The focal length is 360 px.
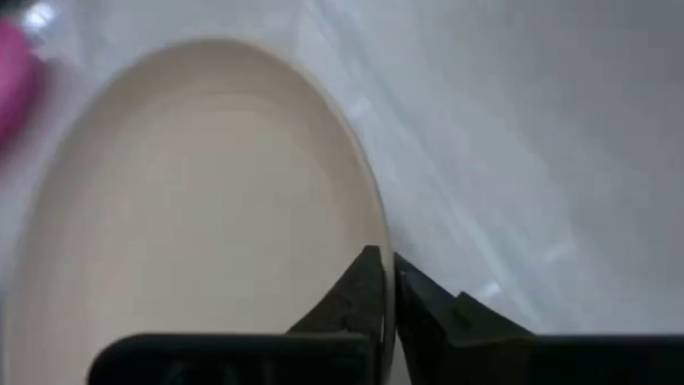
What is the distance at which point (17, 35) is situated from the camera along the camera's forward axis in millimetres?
305

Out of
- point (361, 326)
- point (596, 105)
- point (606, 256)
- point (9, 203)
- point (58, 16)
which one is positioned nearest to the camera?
point (361, 326)

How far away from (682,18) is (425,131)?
0.377 ft

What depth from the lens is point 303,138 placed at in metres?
0.136

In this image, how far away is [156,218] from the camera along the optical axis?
16.1cm

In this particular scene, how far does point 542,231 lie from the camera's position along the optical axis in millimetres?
136

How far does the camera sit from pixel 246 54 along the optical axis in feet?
0.462

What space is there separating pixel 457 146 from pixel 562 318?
0.078 meters

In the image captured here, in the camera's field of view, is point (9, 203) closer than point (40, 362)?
No

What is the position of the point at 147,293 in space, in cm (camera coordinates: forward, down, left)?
(15.5, 4.4, 8.4)

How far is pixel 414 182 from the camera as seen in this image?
0.525 ft

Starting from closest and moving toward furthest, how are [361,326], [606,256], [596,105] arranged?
[361,326], [606,256], [596,105]

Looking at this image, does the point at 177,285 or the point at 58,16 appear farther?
the point at 58,16

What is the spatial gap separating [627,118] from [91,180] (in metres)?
0.235

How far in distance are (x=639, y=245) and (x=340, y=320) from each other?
0.396 ft

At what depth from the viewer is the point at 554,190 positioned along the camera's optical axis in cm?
14.0

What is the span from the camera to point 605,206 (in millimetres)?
132

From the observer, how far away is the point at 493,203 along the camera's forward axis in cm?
14.6

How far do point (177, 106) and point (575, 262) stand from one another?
172 millimetres

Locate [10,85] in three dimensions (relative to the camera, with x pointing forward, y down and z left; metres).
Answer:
(0.269, -0.079, 0.245)

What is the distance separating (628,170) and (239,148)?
15.1cm

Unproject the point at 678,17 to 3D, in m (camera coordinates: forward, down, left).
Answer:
(0.152, -0.074, -0.143)
